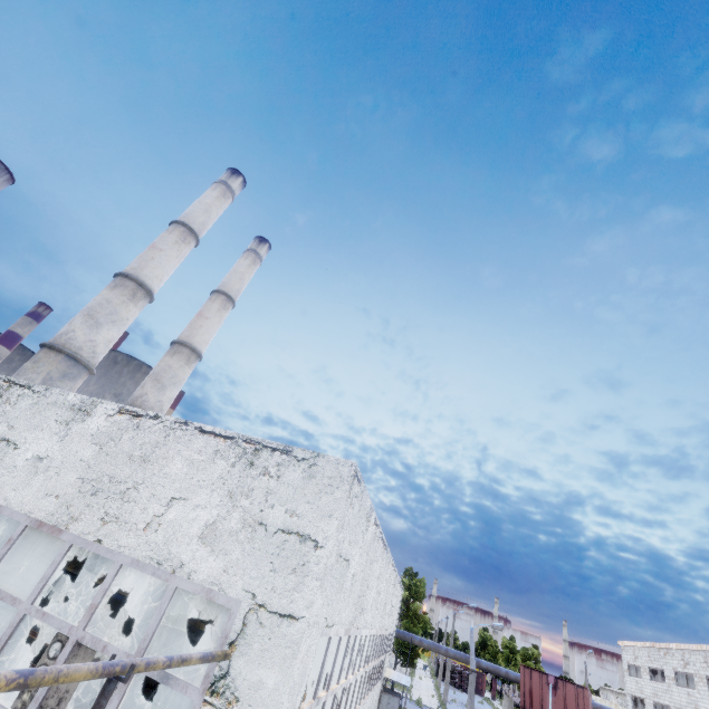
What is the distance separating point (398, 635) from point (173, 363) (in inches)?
1054

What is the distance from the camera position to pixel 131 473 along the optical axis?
784cm

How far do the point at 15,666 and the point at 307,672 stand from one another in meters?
10.5

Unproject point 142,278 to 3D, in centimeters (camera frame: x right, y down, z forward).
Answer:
(-1412, -503, 2384)

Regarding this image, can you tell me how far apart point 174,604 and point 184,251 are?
2241 centimetres

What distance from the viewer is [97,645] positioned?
6003 millimetres

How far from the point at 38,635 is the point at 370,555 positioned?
7456 mm

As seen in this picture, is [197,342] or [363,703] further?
[197,342]

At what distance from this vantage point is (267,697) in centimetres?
527

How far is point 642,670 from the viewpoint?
35733mm

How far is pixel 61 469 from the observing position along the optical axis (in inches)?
321

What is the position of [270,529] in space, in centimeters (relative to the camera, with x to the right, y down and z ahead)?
(-157, 330, 671)

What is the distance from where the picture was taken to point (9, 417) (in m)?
9.36

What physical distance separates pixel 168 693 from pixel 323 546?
16.7m

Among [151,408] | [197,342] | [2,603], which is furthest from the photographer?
[197,342]

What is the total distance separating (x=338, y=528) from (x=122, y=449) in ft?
17.7

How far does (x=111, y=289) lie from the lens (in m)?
22.7

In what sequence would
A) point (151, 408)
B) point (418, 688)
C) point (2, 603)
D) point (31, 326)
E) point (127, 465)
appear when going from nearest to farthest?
point (127, 465) → point (2, 603) → point (151, 408) → point (418, 688) → point (31, 326)

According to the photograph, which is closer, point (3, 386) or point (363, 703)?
point (3, 386)

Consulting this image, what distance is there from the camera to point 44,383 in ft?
62.3

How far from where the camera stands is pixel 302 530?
21.7ft

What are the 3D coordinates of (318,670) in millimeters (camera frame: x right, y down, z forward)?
(-729, 6482, 7304)
